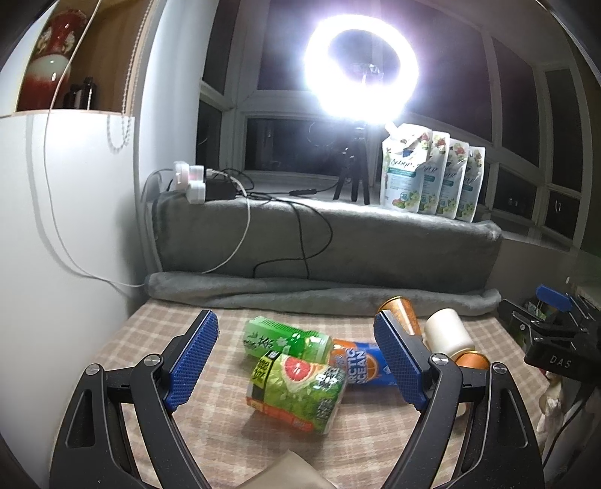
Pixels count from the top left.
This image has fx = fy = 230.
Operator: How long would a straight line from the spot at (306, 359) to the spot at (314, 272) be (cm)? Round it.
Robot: It's about 21 centimeters.
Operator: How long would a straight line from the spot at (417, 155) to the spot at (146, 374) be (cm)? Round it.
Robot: It's about 60 centimeters.
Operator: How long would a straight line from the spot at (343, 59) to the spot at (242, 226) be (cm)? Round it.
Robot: It's about 45 centimeters.
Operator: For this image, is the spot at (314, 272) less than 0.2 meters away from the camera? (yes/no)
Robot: No.
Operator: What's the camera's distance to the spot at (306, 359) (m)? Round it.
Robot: 0.27 meters or so.
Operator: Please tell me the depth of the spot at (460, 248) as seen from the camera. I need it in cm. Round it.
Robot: Around 42 centimeters.
